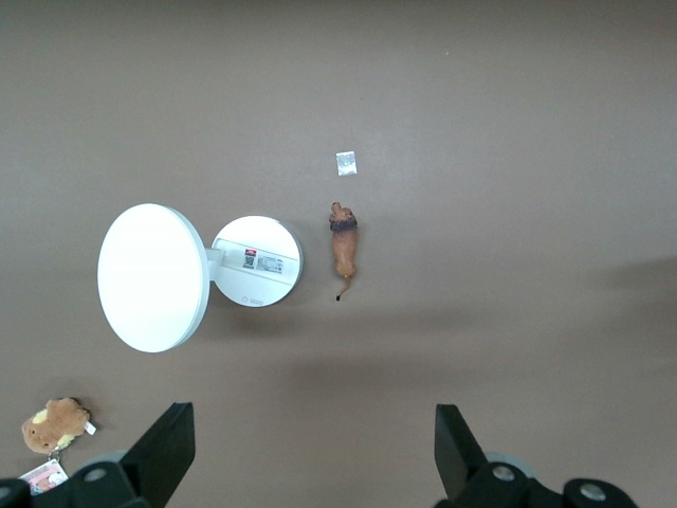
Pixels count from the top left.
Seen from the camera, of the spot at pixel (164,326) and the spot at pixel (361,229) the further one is the spot at pixel (361,229).
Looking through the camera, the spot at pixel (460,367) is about 22.0 in away.
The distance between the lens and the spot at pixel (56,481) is 23.0 in.
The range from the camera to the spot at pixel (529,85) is 20.9 in.
